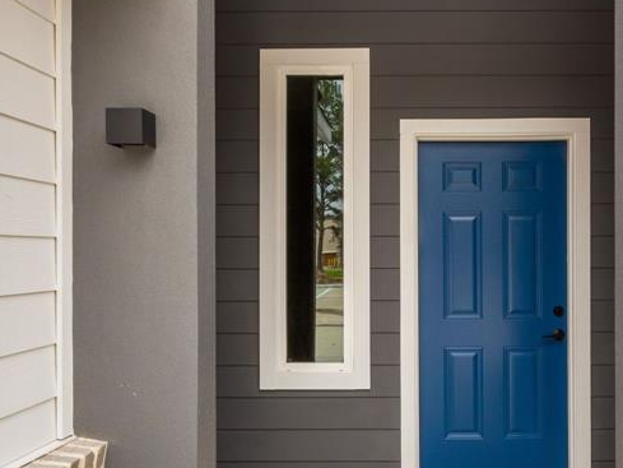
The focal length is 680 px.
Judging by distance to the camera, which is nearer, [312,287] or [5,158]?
[5,158]

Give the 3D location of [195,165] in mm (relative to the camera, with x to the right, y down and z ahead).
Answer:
(-370, -223, 2329)

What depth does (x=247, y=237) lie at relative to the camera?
11.7 ft

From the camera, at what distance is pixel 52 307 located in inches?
91.4

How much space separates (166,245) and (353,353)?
4.70ft

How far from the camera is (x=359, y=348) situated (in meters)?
3.45

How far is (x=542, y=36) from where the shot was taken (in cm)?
336

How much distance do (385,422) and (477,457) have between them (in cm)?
53

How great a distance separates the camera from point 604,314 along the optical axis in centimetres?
331

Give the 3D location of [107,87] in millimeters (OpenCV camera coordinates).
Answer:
(-660, -481, 2394)

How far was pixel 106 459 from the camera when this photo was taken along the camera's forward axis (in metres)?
2.34

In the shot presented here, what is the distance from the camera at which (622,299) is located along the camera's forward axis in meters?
2.21

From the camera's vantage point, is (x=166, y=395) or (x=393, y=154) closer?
(x=166, y=395)

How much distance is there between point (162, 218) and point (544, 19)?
2218mm

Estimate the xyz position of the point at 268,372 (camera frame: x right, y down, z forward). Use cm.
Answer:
(-21, 72, 351)

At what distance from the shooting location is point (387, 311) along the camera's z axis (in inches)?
136

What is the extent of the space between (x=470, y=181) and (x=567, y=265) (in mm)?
672

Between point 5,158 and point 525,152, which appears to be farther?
point 525,152

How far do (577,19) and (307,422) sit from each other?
2.49 metres

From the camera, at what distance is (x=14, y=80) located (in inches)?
84.1

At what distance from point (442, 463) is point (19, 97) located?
8.49 ft
